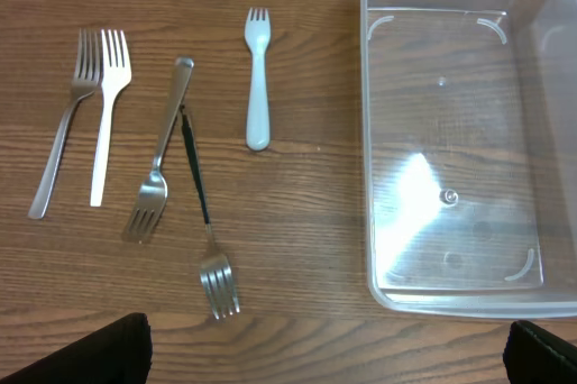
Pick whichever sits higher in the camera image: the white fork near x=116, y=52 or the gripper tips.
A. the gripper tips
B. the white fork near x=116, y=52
B
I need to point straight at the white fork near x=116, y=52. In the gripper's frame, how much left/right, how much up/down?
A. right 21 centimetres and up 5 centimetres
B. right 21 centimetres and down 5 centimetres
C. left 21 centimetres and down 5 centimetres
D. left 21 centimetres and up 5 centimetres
D
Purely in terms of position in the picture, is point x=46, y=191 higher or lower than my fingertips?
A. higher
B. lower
A
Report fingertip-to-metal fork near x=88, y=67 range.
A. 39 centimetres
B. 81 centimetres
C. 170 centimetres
A
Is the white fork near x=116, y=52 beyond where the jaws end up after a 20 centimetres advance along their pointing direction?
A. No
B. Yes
B
